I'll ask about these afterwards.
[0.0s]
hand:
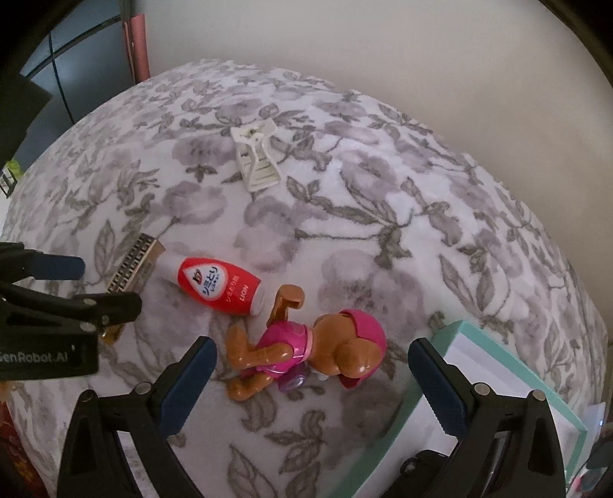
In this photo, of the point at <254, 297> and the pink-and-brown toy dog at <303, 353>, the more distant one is the point at <254, 297>.
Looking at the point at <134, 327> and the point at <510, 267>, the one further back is the point at <510, 267>.
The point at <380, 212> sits 18 cm from the camera.
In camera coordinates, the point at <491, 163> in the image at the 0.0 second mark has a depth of 26 cm.
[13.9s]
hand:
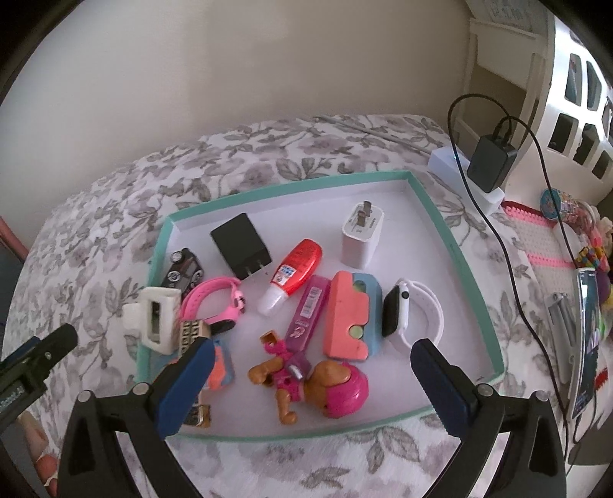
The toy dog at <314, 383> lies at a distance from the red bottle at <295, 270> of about 9 cm.
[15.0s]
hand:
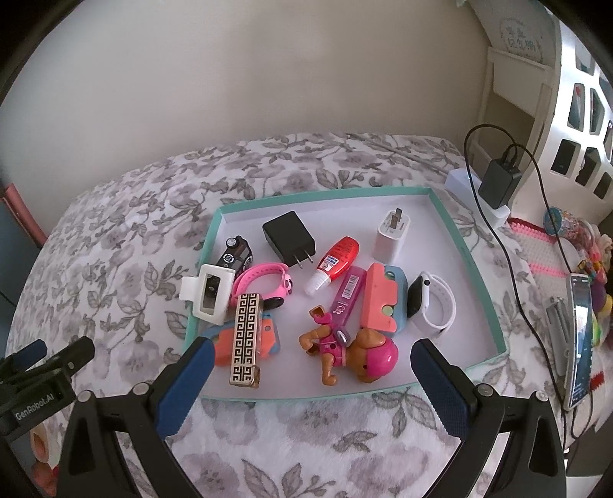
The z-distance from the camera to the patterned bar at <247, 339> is 17 cm.
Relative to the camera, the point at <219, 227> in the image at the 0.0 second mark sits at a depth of 16 cm.
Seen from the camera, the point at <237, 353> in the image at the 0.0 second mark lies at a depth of 9 cm.
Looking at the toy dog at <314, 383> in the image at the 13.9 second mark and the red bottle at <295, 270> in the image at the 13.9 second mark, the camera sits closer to the toy dog.
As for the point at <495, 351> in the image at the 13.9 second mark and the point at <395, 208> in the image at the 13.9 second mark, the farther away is the point at <395, 208> in the image at the 13.9 second mark.
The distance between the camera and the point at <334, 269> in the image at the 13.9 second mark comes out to 21 cm.
